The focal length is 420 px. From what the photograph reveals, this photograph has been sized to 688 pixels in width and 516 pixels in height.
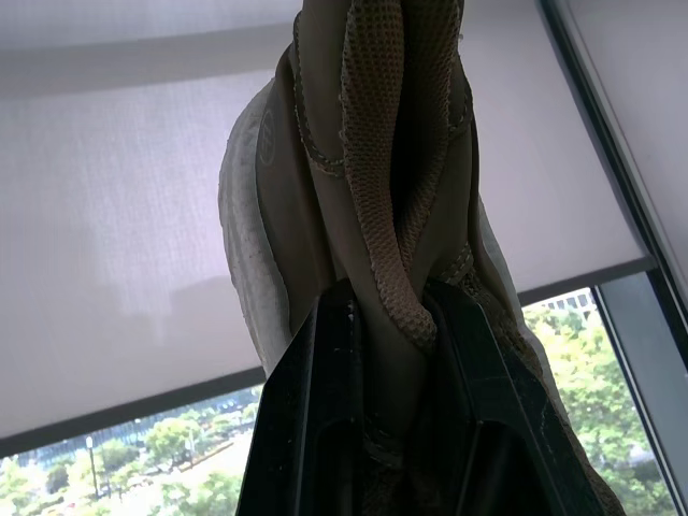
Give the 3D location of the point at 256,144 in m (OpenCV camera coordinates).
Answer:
(-0.024, -0.031, 0.115)

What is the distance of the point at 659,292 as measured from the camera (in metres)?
0.915

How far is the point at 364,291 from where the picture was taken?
0.073 meters

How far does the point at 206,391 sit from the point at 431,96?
716 mm

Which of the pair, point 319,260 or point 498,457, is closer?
point 498,457

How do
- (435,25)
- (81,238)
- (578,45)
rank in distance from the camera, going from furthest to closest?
(578,45) → (81,238) → (435,25)

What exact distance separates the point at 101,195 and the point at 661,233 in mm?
1141

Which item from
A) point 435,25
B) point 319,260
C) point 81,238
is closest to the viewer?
point 435,25

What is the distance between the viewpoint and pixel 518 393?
6.4 centimetres

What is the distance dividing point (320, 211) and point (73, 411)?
2.455 feet

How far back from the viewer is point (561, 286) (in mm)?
845

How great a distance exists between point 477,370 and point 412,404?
16 millimetres

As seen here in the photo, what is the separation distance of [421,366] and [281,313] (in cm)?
4.8

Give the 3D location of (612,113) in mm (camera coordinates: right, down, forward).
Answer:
(640, -349, 999)

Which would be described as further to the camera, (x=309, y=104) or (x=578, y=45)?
(x=578, y=45)

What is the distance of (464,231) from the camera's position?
0.085m

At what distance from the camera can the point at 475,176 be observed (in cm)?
8.2

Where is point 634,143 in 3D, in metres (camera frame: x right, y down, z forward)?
(0.678, -0.271, 0.976)

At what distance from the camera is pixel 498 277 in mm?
99

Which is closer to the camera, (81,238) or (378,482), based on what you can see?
(378,482)

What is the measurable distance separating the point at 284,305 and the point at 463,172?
2.25 inches

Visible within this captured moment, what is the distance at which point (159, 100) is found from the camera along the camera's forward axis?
2.473 ft

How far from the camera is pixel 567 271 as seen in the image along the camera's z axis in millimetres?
868
